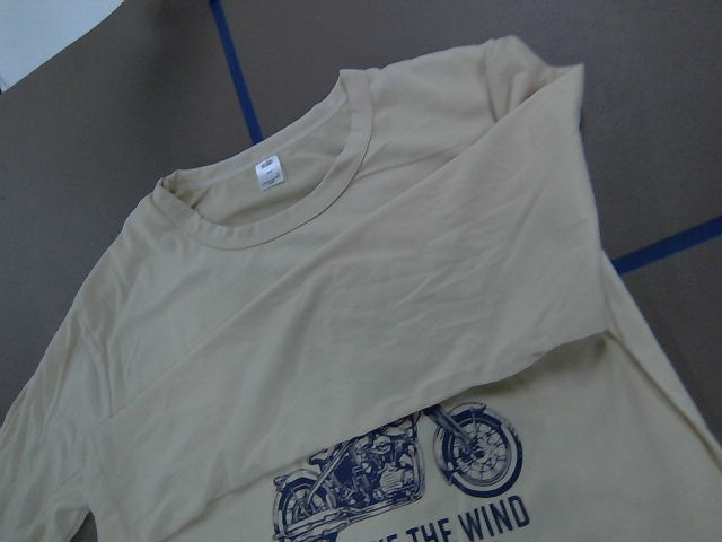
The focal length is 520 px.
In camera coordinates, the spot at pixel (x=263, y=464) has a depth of 365 millimeters.
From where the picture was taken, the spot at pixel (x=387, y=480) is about 334 millimeters away.
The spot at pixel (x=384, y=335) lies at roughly 351 millimeters from the camera.
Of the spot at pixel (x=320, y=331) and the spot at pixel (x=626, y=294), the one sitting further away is the spot at pixel (x=320, y=331).
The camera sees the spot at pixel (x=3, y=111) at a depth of 535 millimeters.
